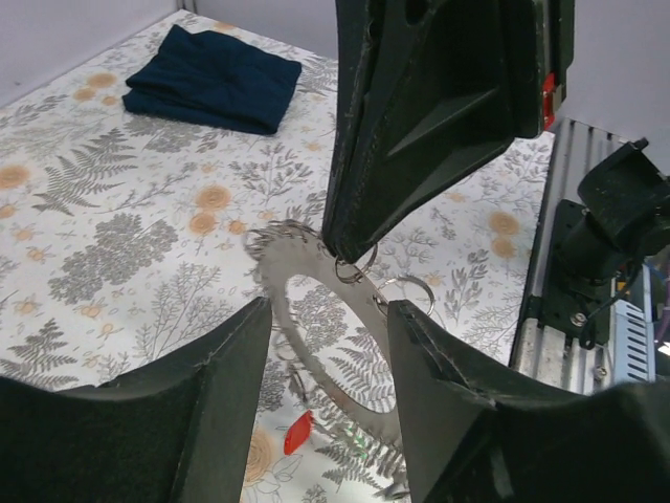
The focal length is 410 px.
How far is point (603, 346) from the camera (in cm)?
41.5
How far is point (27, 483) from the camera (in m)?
0.039
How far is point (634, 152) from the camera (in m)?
0.365
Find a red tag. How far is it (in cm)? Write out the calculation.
Location: (298, 432)
Edges: (283, 448), (312, 419)
Size in pixels = sqrt((312 - 283)**2 + (448 - 419)**2) = 41 px
True size ~ 3.2 cm
Distance from the camera = focal length * true size / size in pixels = 410 * 3.2 / 41 = 32.0 cm
